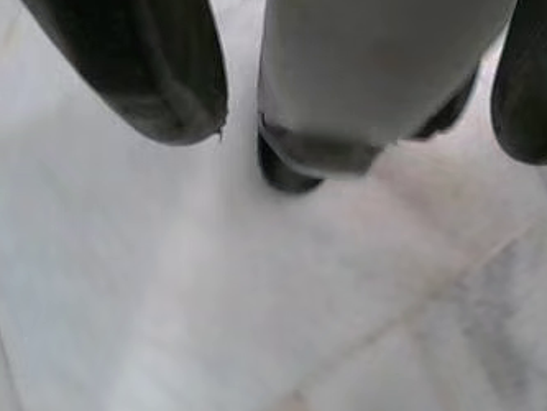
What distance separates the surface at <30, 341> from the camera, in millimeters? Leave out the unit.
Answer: 570
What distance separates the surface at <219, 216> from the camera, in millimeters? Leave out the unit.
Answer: 583
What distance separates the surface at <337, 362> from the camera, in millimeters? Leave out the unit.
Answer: 573
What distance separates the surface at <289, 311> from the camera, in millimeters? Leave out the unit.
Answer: 577
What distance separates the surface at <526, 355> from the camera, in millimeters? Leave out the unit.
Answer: 578
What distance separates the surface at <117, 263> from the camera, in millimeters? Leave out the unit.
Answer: 577
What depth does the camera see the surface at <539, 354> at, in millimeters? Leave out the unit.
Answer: 578
